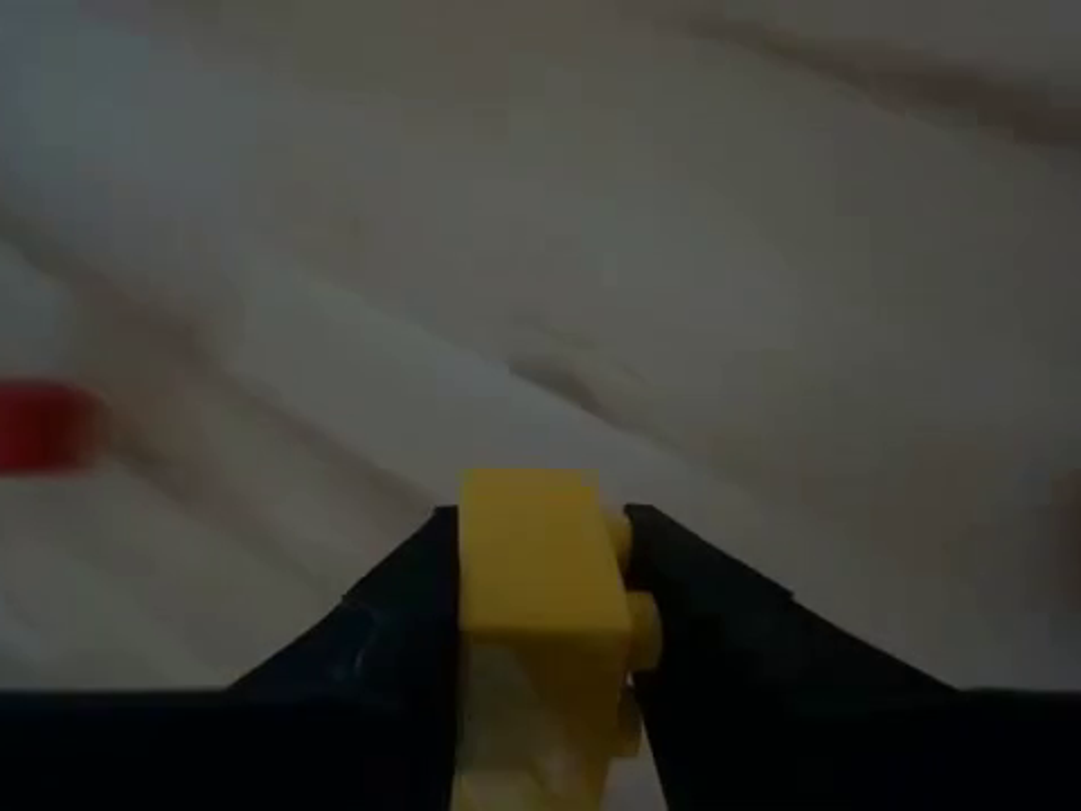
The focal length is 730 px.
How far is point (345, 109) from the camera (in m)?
0.21
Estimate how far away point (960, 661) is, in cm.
14.8
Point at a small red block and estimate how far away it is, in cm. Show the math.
Location: (30, 417)
Opposite edges: (31, 379), (31, 474)
Size in pixels = 474 - 379 = 95 px
Real size ≈ 3.5 cm
Distance = focal length · real size / size in pixels = 730 · 3.5 / 95 = 26.9 cm
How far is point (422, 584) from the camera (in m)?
0.08
